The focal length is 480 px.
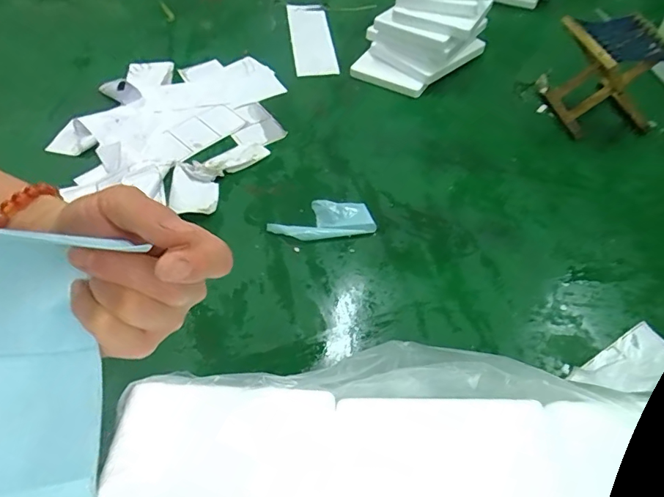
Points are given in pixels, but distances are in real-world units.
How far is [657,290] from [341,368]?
0.85 meters

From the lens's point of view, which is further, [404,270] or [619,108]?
[619,108]

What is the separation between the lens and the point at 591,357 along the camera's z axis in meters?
0.98

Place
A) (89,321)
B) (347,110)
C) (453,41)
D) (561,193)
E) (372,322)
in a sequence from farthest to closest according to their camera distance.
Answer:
(347,110), (453,41), (561,193), (372,322), (89,321)

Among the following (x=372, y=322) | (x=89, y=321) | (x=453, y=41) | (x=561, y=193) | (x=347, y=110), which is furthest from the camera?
(x=347, y=110)

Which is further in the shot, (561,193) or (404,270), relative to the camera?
(561,193)

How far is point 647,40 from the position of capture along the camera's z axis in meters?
1.29

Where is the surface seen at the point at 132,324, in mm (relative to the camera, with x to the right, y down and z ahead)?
(-97, 37, 234)

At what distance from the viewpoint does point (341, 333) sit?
101.5 cm

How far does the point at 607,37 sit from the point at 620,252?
637 mm

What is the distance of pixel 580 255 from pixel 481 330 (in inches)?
13.85

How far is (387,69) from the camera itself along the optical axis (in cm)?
157.1

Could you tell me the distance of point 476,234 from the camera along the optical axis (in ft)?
3.99

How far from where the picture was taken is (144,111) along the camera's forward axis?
1457 mm

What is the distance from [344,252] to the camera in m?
1.16

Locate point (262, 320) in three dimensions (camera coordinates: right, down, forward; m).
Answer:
(-0.149, 0.156, 1.036)

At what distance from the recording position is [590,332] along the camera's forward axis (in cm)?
100.7

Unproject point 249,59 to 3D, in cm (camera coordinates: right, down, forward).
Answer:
(-27.2, -62.6, 159.2)

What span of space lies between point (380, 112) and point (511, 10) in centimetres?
78.6

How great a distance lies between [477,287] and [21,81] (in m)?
1.52

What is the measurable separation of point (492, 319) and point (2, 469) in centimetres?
95.6

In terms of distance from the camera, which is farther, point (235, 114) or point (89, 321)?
point (235, 114)

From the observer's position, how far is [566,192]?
1281mm
